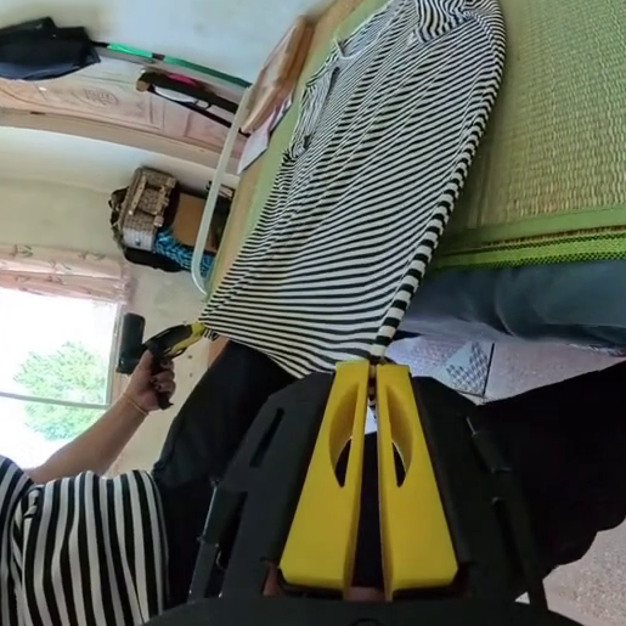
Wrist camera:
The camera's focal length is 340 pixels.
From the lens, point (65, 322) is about 287.6 cm away.
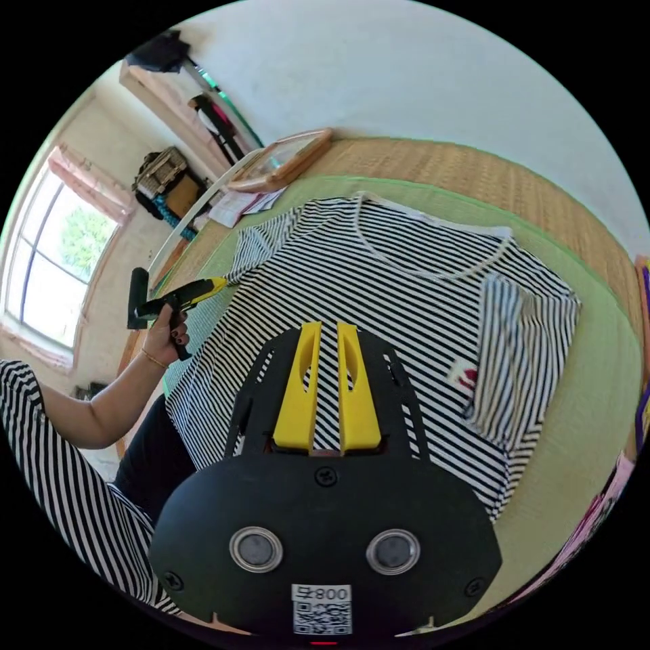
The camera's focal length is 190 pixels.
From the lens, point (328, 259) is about 32.0 cm away.
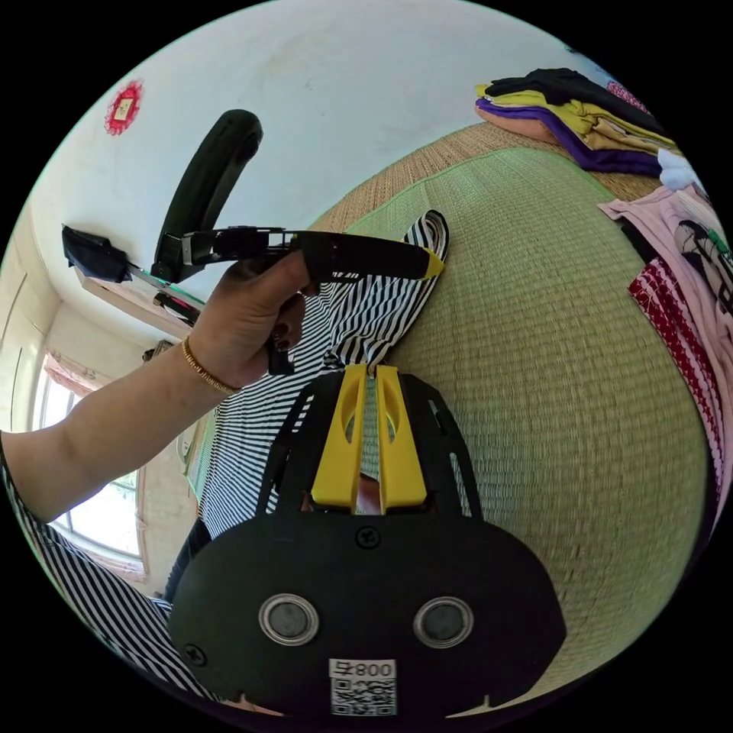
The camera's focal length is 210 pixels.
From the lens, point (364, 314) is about 24.2 cm away.
